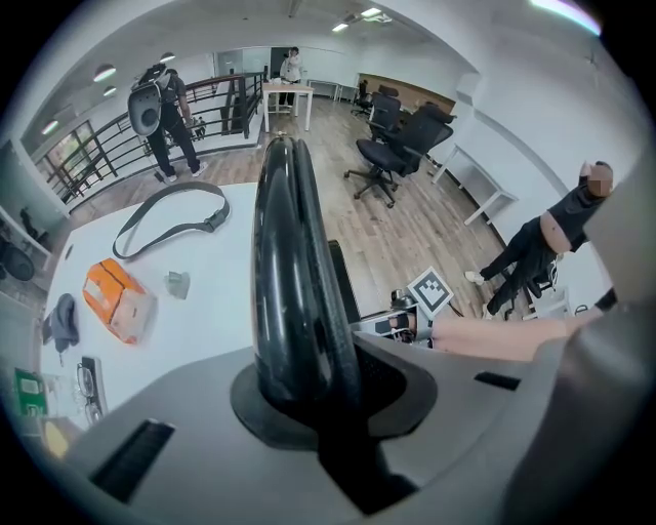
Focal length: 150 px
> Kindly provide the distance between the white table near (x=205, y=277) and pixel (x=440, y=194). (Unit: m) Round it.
approx 2.86 meters
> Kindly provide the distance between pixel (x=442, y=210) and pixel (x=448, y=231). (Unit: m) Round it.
approx 0.39 meters
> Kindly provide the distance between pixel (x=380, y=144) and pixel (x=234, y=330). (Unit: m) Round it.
approx 1.88 meters
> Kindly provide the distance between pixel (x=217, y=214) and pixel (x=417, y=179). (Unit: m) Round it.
approx 2.69 meters
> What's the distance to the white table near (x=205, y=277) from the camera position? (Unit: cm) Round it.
22 centimeters from the camera.
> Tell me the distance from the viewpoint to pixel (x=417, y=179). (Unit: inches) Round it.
81 inches, roughly.
